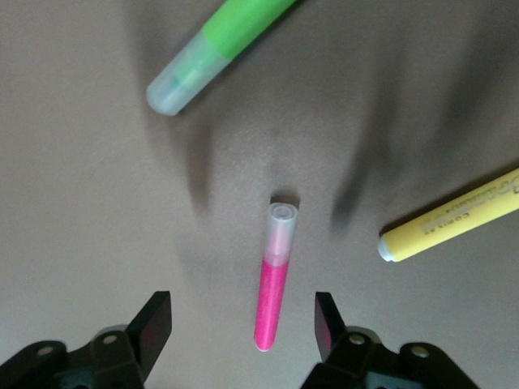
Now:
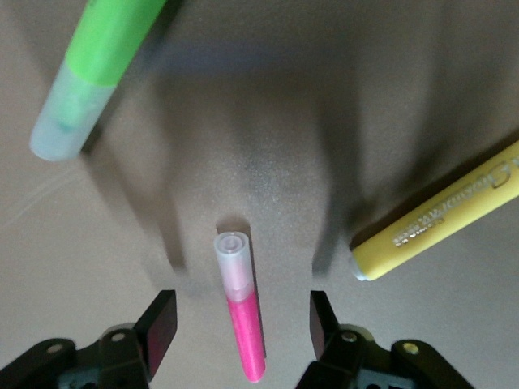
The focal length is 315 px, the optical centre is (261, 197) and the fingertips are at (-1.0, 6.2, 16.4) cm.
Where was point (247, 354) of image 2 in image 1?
[265, 321]
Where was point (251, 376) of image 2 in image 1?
[262, 344]
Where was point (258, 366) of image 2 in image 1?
[270, 335]
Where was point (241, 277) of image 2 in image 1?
[283, 243]
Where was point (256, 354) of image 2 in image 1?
[273, 322]
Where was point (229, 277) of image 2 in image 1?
[272, 241]
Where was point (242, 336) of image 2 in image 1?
[267, 302]
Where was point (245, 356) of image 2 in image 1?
[262, 323]
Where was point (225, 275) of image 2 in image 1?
[269, 239]
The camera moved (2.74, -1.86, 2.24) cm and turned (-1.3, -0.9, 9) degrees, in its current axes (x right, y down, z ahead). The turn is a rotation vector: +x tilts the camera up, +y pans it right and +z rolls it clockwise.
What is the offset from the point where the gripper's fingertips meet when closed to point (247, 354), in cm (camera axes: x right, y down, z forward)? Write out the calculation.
Match in image 1: (265, 321)
Lens distortion: small
With the camera's turn undone = (265, 321) rotated by (1.3, 0.9, -9) degrees = (289, 310)
Parallax in y = 310 - 354 = -44 px
Pixels from centre = 310 - 197 = 113 px
Depth = (focal length × move down - pixels from centre × move ahead) / parallax = (315 × (-1.86) - 113 × 2.24) / (-44) = (-585.9 - 253.12) / (-44) = -839.02 / (-44) = 19.1 cm
Right of the camera = (x - centre x) × depth / focal length = (247 - 261) × 19.1 / 315 = -0.8 cm
Down from the camera = (y - centre y) × depth / focal length = (354 - 197) × 19.1 / 315 = 9.5 cm
From the fingertips = (right, down, depth) - fingertips = (-0.8, 9.5, 19.1) - (-1.0, 6.2, 16.4) = (0.2, 3.3, 2.7) cm
Between the fingers? no
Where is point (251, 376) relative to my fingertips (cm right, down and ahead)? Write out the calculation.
Match in image 1: (262, 344)
Lens distortion: small
With the camera's turn undone = (262, 344) rotated by (1.3, 0.9, -9) degrees = (289, 333)
Parallax in y = 333 - 376 = -43 px
Pixels from centre = 333 - 197 = 136 px
Depth = (focal length × move down - pixels from centre × move ahead) / parallax = (315 × (-1.86) - 136 × 2.24) / (-43) = (-585.9 - 304.64) / (-43) = -890.54 / (-43) = 20.7 cm
Right of the camera = (x - centre x) × depth / focal length = (251 - 261) × 20.7 / 315 = -0.7 cm
Down from the camera = (y - centre y) × depth / focal length = (376 - 197) × 20.7 / 315 = 11.8 cm
From the fingertips = (right, down, depth) - fingertips = (-0.7, 11.8, 20.7) - (-1.0, 6.2, 16.4) = (0.3, 5.6, 4.3) cm
Between the fingers? no
